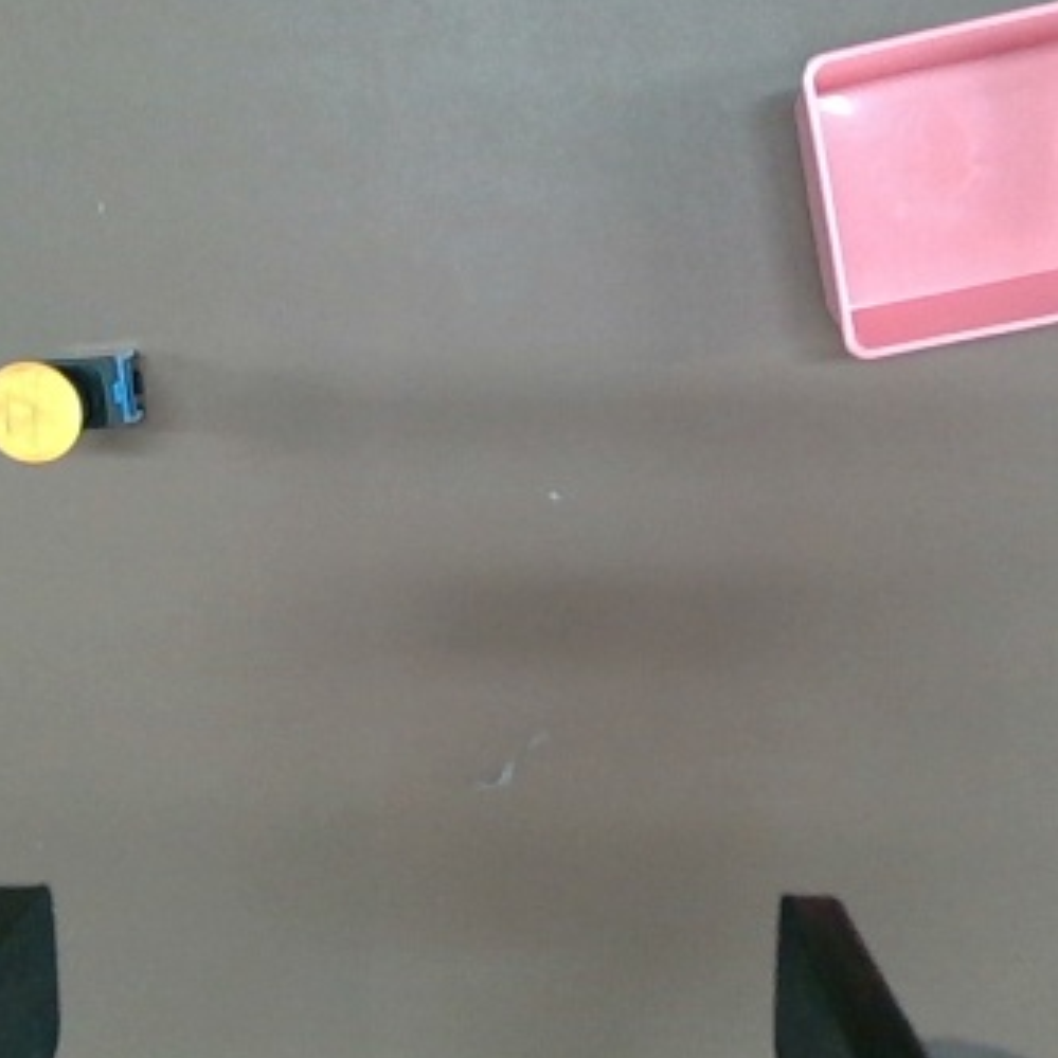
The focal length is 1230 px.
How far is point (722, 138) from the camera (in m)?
0.502
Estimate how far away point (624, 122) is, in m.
0.503
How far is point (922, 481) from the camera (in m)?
0.528
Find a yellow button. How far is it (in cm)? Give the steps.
Position in the image: (33, 411)
Edges: (31, 363), (31, 462)
Apparent span = 462 - 363 = 99 px
True span ≈ 3.7 cm
Depth = focal length * true span / apparent span = 1230 * 3.7 / 99 = 46.0 cm
